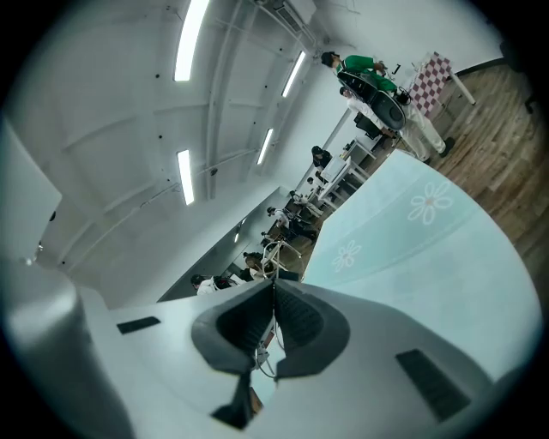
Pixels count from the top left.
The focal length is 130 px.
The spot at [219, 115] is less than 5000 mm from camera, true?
Yes.

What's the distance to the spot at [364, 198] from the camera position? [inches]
The depth is 26.2 in.

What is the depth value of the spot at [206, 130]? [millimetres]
Estimated at 2388 mm.

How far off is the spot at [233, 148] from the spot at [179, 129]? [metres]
Somewhere around 1.663 m.

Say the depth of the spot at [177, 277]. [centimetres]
It's 241.0 cm away.

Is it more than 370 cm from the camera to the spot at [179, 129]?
No.

